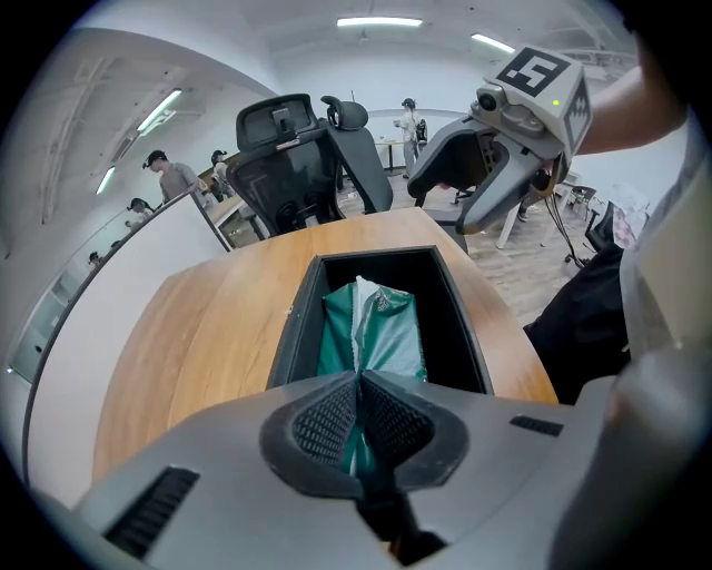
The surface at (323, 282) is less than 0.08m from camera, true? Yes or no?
No.
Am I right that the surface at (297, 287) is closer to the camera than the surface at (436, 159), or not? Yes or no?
No.
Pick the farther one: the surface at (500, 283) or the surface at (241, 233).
The surface at (241, 233).
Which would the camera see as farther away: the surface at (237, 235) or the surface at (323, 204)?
The surface at (237, 235).
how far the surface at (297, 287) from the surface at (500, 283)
1.428m.
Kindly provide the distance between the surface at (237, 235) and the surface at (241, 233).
0.098m.
